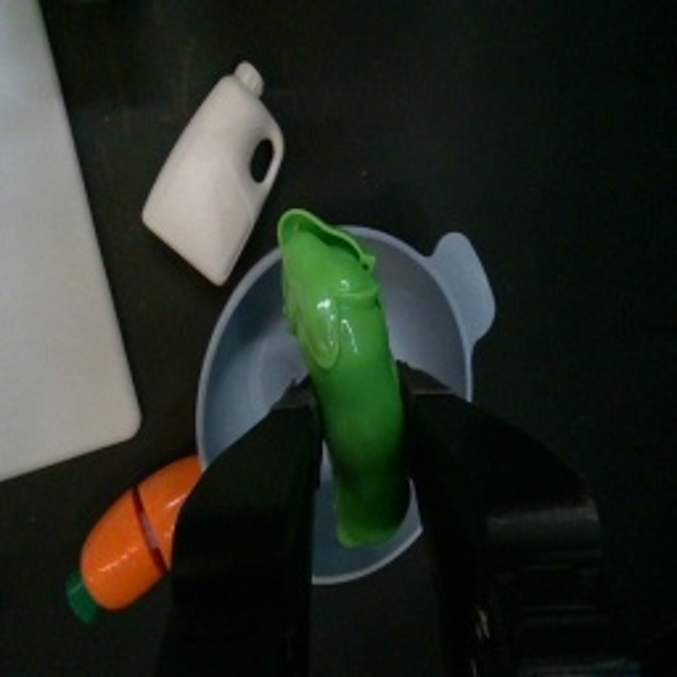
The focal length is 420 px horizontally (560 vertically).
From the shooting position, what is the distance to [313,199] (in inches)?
8.74

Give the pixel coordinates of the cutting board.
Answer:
(54,239)

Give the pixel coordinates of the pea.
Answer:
(331, 305)

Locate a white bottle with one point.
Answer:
(218, 173)

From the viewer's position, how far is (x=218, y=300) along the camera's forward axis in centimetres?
21.9

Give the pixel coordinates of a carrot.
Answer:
(146, 530)

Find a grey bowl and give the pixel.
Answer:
[440,313]
